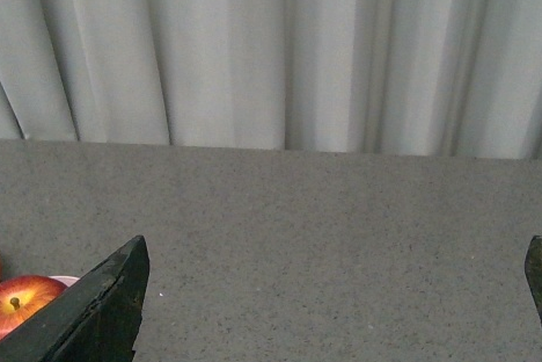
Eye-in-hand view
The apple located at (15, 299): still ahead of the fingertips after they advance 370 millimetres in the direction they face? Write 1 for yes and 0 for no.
0
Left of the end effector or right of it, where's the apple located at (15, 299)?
left
